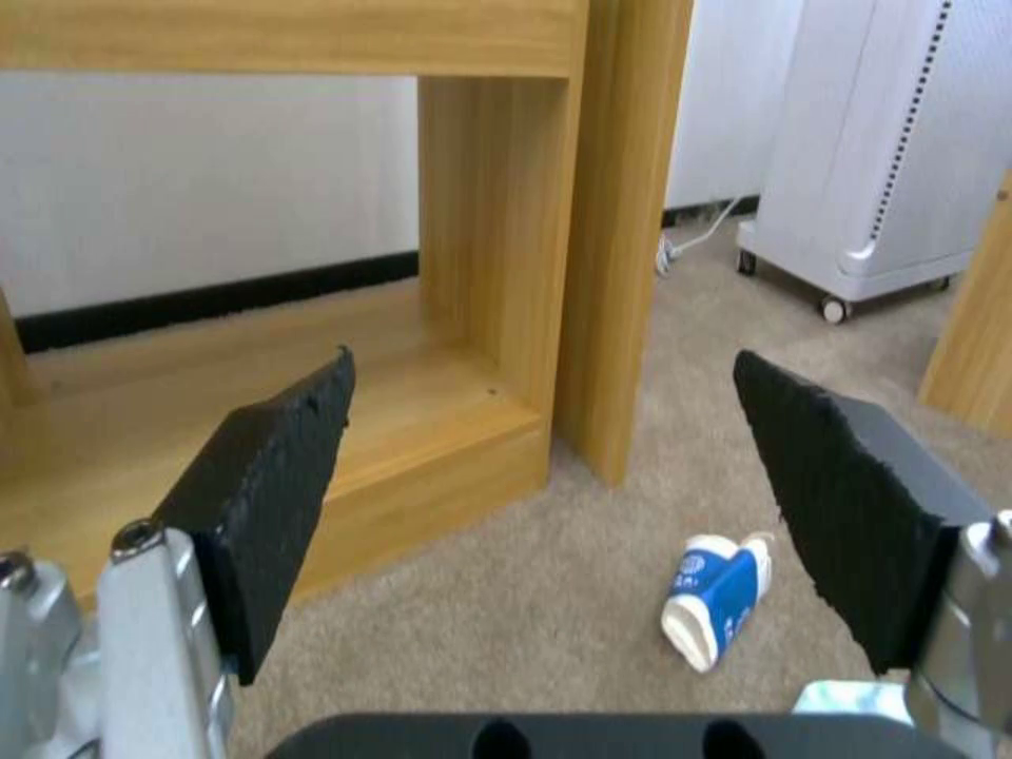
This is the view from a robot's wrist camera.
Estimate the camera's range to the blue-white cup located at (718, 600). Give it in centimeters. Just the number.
51.0
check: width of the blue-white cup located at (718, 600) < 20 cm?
yes
